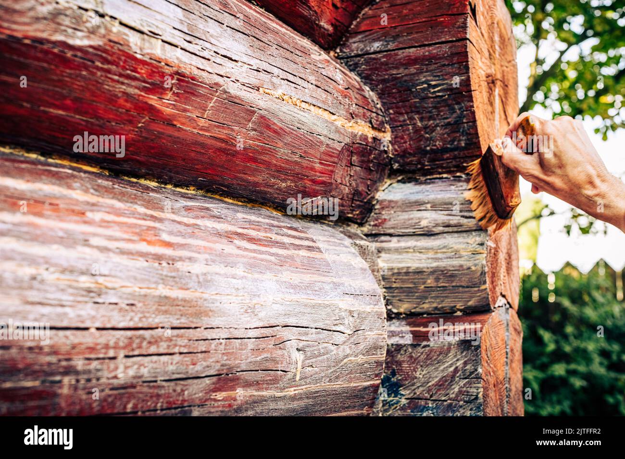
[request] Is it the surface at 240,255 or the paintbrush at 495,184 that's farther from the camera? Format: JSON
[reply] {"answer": "paintbrush at 495,184"}
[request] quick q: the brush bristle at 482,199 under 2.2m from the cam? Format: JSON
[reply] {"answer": true}
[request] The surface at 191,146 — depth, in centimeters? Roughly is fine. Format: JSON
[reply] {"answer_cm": 81}
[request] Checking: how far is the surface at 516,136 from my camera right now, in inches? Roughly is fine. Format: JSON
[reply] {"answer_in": 38}
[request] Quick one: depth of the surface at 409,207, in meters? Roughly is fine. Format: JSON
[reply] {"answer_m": 1.04}
